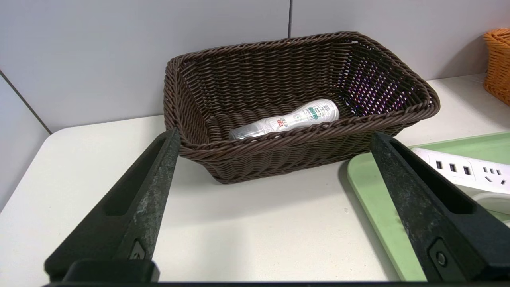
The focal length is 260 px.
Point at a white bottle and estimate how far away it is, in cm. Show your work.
Position in the image: (286, 119)
Endpoints: (231, 129), (337, 108)
Apparent size = √((337 - 231)² + (129 - 108)²) = 108 px
Actual size ≈ 14.7 cm
Depth = focal length · actual size / apparent size = 260 · 14.7 / 108 = 35.4 cm
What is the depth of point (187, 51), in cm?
36.9
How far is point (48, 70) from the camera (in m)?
0.355
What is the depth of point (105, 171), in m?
0.356
